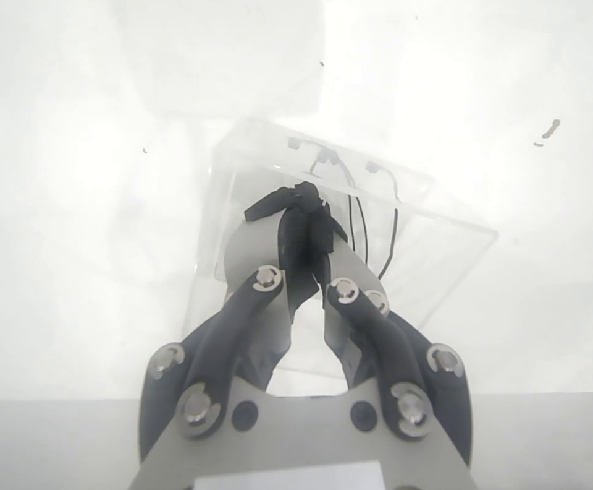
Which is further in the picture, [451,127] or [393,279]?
[393,279]

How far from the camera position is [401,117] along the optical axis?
0.104m

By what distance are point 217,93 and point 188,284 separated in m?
0.102

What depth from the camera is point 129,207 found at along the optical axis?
130 mm

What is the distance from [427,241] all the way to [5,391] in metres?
0.305

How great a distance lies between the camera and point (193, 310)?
0.561 ft

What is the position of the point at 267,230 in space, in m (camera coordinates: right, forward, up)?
(-0.011, 0.110, 0.007)

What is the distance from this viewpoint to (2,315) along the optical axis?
0.172m

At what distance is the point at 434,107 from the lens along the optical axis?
102mm

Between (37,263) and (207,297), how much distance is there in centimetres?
8.5

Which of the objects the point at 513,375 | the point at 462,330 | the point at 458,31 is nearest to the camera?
the point at 458,31

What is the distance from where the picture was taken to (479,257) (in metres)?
0.147

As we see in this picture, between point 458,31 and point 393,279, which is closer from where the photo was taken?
point 458,31

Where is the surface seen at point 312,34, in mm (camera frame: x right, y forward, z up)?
(6, 88, 73)

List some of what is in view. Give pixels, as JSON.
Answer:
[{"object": "clear plastic box", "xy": [454, 241]}]

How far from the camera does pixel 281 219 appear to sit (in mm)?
113

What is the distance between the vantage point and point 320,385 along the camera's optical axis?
0.221m

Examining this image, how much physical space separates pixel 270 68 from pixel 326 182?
0.164 ft
